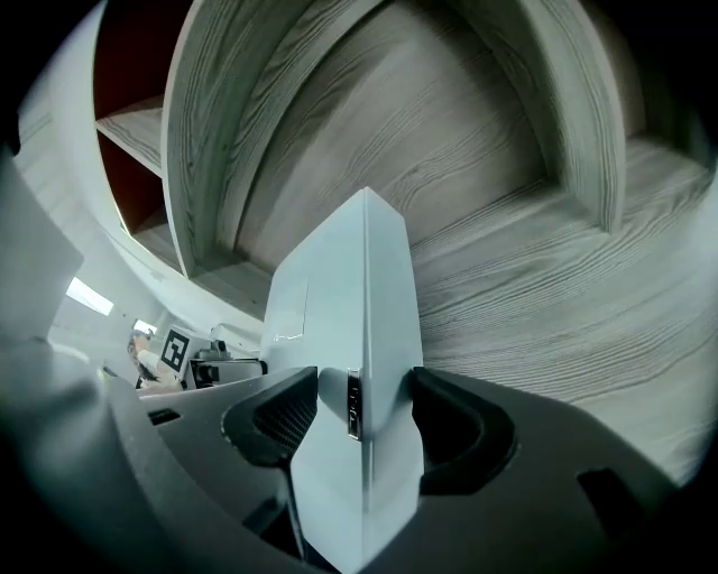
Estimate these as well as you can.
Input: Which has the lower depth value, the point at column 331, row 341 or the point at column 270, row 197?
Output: the point at column 331, row 341
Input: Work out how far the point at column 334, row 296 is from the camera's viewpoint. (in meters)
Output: 0.108 m
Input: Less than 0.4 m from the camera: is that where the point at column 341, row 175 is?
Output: yes
